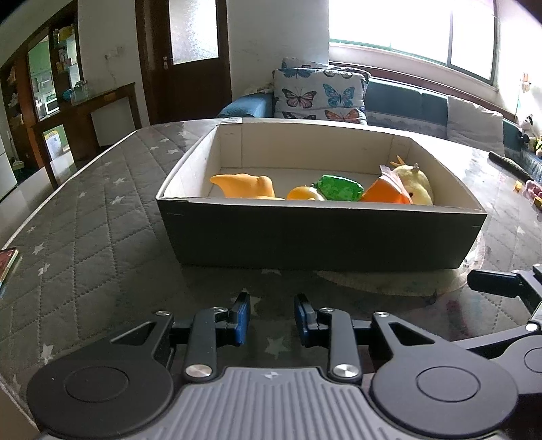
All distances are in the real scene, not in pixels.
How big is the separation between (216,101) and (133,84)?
0.872 m

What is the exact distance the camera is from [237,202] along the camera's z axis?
168 millimetres

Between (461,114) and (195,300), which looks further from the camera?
(461,114)

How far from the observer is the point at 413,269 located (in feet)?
0.681

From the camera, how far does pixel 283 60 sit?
4.826 ft

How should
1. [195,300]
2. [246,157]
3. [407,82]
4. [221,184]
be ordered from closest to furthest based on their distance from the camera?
[195,300], [221,184], [246,157], [407,82]

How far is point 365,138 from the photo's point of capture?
0.313m

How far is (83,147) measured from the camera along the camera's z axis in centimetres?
222.3

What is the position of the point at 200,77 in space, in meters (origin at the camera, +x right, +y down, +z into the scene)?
(-0.671, -1.488, 1.911)

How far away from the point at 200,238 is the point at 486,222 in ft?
1.224

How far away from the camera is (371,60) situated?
186.6cm

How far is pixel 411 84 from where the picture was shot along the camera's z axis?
65.49 inches

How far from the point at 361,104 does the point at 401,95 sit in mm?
406

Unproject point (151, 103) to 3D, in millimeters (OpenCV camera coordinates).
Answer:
(-1174, -1305, 1966)

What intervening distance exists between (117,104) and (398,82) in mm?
2684

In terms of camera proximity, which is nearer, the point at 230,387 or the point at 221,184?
the point at 230,387

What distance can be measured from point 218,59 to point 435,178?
225.2 cm

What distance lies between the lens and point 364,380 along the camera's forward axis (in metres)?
0.061

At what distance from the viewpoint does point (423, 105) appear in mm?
1471

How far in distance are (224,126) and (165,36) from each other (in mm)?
2487

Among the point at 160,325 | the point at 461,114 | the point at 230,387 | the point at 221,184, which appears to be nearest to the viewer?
the point at 230,387

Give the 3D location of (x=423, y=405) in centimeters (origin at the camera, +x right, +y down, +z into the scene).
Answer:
(3.7, 4.1, 4.3)

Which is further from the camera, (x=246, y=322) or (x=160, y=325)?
(x=246, y=322)
